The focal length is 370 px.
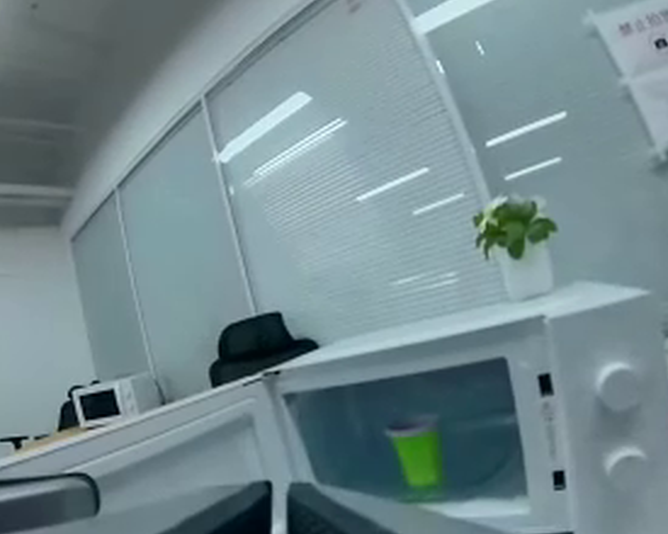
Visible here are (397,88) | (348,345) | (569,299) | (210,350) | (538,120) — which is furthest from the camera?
(210,350)

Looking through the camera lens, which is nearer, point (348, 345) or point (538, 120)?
point (348, 345)

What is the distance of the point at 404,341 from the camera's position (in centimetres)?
41.2

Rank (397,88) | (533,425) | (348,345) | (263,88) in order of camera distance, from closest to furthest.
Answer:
(533,425) → (348,345) → (397,88) → (263,88)

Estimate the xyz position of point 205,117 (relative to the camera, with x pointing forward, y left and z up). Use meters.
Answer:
(1.820, 0.669, 0.811)

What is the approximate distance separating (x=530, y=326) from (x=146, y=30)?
289.1cm

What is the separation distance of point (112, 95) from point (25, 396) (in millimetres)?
2514

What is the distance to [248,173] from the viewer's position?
1685 millimetres

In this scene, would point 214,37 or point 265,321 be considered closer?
point 265,321

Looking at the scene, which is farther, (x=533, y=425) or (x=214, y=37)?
(x=214, y=37)

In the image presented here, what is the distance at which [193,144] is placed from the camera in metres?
1.898

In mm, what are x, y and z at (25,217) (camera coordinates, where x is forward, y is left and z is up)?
(2716, 2847, 531)

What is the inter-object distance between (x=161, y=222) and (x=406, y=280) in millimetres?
1548

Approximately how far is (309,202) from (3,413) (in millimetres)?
2886

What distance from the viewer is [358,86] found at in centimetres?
139.2

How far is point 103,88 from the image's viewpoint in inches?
97.10

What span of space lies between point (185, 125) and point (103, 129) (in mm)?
1105

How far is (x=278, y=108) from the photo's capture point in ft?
5.236

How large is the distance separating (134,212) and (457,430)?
242.4 cm

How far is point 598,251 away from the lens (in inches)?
39.32

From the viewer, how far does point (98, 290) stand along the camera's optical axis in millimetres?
2590

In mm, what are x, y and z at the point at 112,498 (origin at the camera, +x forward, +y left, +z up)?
(261, 202, -215)

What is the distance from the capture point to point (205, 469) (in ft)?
1.156
